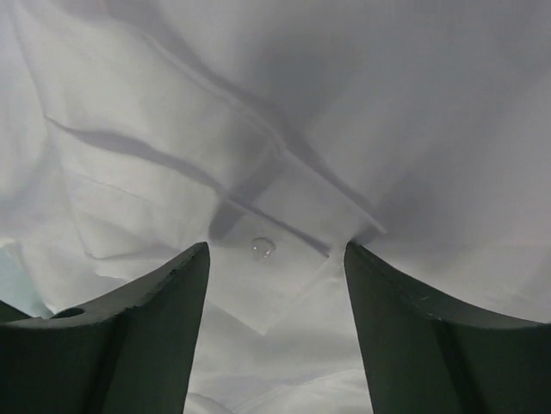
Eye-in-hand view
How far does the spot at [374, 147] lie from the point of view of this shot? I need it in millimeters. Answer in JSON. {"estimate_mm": 120}
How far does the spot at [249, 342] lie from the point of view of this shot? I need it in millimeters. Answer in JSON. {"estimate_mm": 230}
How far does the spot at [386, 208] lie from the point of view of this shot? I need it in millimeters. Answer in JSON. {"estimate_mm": 134}
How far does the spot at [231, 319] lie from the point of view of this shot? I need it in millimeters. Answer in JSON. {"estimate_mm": 217}
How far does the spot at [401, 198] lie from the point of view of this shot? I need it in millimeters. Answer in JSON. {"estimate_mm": 130}
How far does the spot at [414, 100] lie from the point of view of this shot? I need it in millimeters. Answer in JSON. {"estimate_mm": 106}
